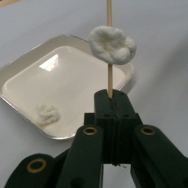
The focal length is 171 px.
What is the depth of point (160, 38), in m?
0.306
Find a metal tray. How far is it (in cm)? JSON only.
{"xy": [11, 70], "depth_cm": 24.1}
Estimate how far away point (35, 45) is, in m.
0.301
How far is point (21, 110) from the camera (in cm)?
20.7
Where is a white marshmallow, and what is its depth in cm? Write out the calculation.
Location: (112, 45)
Edge pixels: (103, 60), (120, 29)
Size in the image = √((120 - 103)² + (60 - 29)²) = 35 px
Real size ≈ 2.0 cm
Distance from the camera = focal length · real size / size in the image = 171 · 2.0 / 35 = 9.8 cm
